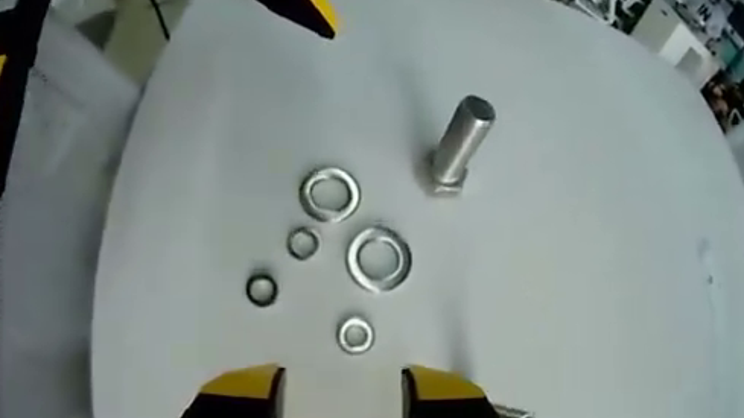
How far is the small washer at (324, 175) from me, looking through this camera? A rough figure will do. 19 centimetres
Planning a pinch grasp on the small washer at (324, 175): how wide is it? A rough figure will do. 3 centimetres
